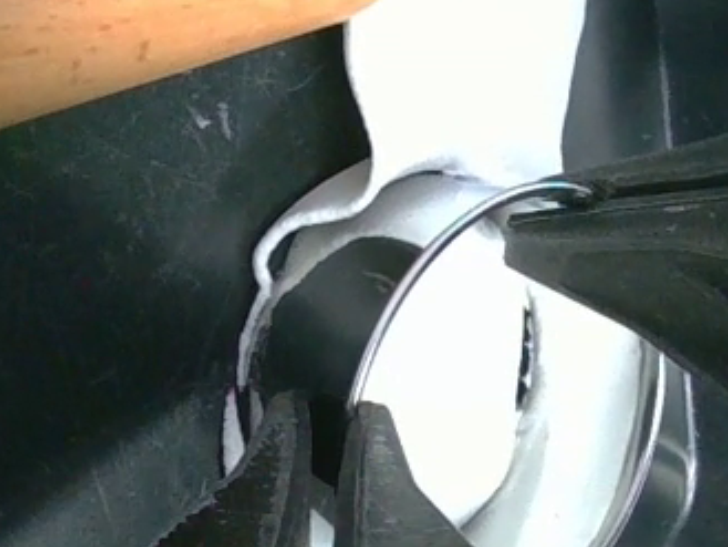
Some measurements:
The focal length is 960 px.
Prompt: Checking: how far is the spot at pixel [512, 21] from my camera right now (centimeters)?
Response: 18.3 cm.

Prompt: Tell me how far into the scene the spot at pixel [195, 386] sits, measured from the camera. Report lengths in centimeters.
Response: 16.0 cm.

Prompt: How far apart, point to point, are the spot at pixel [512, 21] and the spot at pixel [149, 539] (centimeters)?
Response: 11.5 cm.

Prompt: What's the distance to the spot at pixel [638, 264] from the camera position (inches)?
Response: 6.3 in.

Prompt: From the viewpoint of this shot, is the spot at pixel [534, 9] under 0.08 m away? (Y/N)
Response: N.

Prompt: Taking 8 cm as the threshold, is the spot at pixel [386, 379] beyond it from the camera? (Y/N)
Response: Y.

